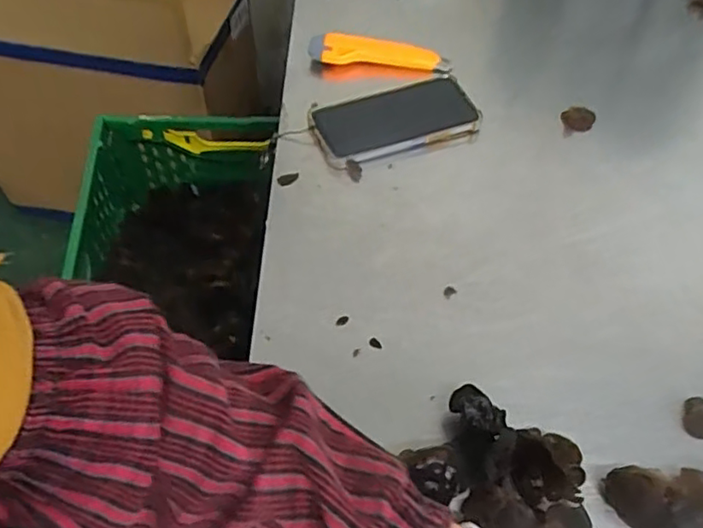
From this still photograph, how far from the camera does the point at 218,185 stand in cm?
109.2

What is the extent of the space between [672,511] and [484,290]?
0.702 ft

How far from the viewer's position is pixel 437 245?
21.44 inches

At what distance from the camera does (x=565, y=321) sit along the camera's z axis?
50.7cm

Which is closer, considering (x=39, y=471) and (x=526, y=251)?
(x=39, y=471)

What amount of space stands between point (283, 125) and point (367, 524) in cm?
42.5

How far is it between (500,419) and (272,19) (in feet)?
3.98

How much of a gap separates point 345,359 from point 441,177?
21.4 cm

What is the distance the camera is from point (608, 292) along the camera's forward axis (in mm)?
525

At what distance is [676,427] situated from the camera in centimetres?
45.6

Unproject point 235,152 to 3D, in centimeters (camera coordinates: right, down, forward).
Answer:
(-18.8, -18.1, 101.9)

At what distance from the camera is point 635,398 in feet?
1.53

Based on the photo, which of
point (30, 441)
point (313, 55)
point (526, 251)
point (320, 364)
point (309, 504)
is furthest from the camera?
point (313, 55)

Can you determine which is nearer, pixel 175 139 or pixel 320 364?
pixel 320 364

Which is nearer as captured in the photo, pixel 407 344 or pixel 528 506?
pixel 528 506

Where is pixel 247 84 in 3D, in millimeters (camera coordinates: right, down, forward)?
(-202, -349, 1218)

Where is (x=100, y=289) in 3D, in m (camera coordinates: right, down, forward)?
(-0.132, 0.013, 0.331)

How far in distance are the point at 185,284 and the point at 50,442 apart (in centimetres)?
57.4

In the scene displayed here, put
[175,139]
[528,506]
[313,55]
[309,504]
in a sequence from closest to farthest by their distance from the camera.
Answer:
[309,504]
[528,506]
[313,55]
[175,139]

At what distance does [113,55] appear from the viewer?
1.15 meters

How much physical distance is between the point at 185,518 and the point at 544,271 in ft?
1.17

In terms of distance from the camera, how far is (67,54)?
116.0cm

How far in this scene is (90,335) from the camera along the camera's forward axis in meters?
0.30
